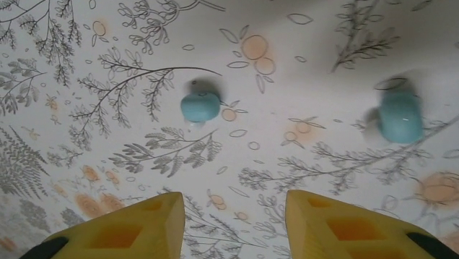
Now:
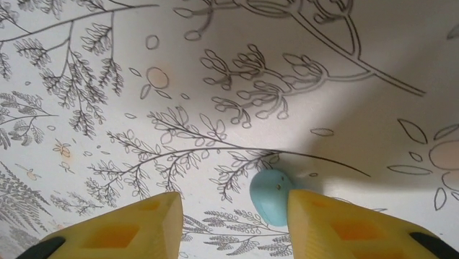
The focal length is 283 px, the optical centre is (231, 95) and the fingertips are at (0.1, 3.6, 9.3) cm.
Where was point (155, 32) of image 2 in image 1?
out of view
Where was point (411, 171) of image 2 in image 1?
[239, 65]
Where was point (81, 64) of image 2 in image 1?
[57, 28]
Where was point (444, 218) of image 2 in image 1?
[268, 98]
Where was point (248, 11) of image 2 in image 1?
out of view
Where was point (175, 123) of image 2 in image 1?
[113, 61]
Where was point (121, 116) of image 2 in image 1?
[83, 63]
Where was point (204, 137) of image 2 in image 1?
[131, 68]
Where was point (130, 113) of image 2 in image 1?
[88, 59]
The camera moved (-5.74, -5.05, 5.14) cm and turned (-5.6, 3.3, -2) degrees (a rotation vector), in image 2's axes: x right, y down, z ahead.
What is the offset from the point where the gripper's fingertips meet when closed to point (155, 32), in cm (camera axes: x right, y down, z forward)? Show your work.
Match in image 1: out of view, so can't triangulate
Depth by eye ≈ 9.0 cm
Right of the camera = (x - centre x) · depth / focal length = (155 - 231) · 9.0 / 283 = -2.4 cm
Down from the camera = (y - centre y) · depth / focal length = (32 - 95) · 9.0 / 283 = -2.0 cm
From the fingertips = (right, down, depth) - fingertips = (-2.4, -2.0, 9.0) - (0.1, 3.6, 9.3) = (-2.5, -5.6, -0.3) cm
Between the fingers? no
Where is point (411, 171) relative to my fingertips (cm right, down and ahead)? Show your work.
Match in image 1: (239, 65)
Lens distortion: small
Without the rotation = (239, 65) rotated by (5.6, -3.3, 2) degrees = (224, 37)
Shift in x = 224 - 411 = -187 px
Pixels from centre = 224 - 231 = -7 px
Depth = (focal length · move right - pixels from centre · move ahead) / shift = (283 · (-5.74) - (-7) · 5.14) / (-187) = (-1624.42 - (-35.98)) / (-187) = -1588.44 / (-187) = 8.5 cm
Right of the camera = (x - centre x) · depth / focal length = (411 - 231) · 8.5 / 283 = 5.4 cm
Down from the camera = (y - centre y) · depth / focal length = (171 - 95) · 8.5 / 283 = 2.3 cm
From the fingertips = (right, down, depth) - fingertips = (5.4, 2.3, 8.5) - (0.1, 3.6, 9.3) = (5.3, -1.3, -0.8) cm
Between the fingers? no
